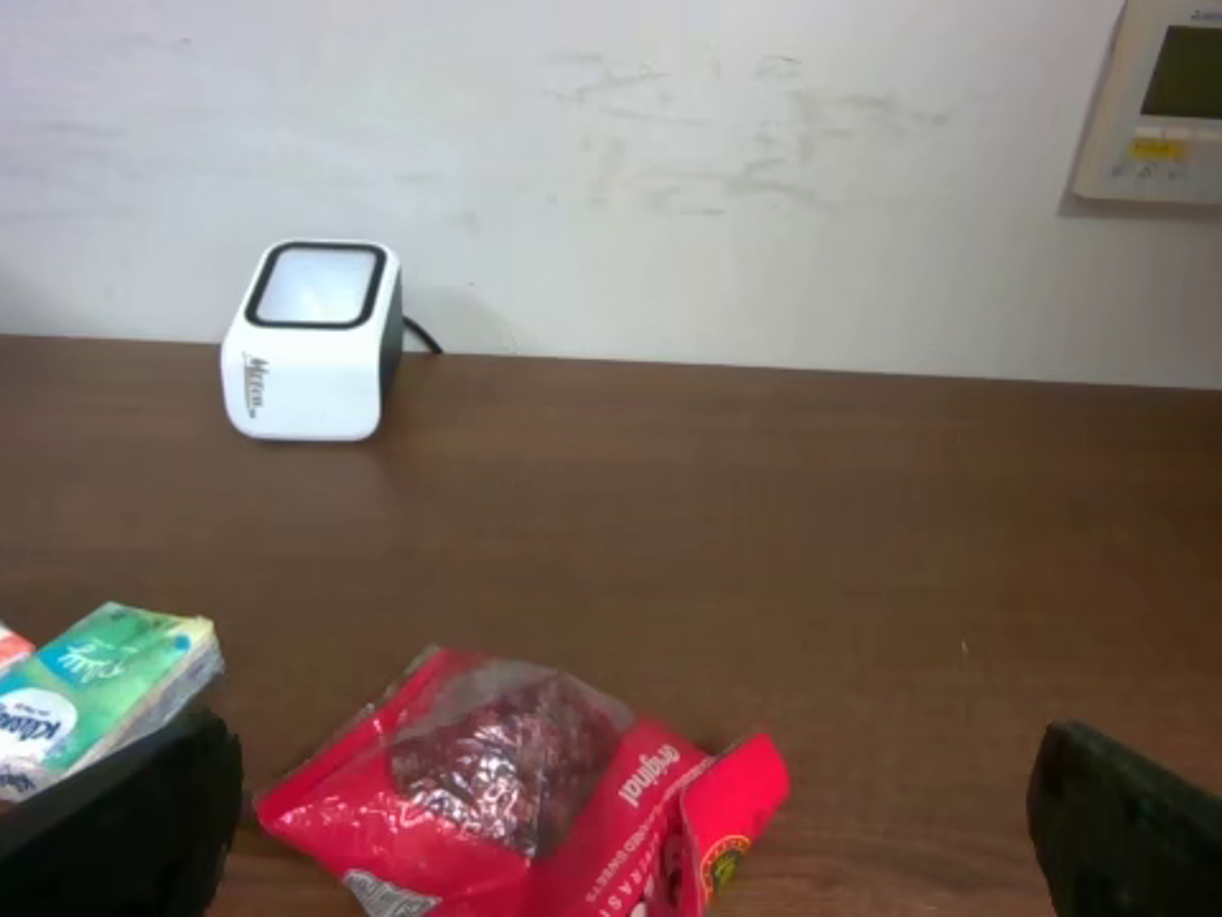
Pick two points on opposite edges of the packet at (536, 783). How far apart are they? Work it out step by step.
Actual size ≈ 16.3 cm
Endpoints: (281, 783), (787, 783)
Size in pixels = 787 − 281 = 506 px
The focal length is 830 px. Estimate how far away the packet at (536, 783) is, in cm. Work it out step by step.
Depth = focal length × actual size / size in pixels = 830 × 16.3 / 506 = 26.7 cm
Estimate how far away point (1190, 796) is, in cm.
7.2
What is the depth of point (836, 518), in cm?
45.7
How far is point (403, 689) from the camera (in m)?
0.303
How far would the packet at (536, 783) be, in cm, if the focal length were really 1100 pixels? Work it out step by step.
Depth = focal length × actual size / size in pixels = 1100 × 16.3 / 506 = 35.4 cm
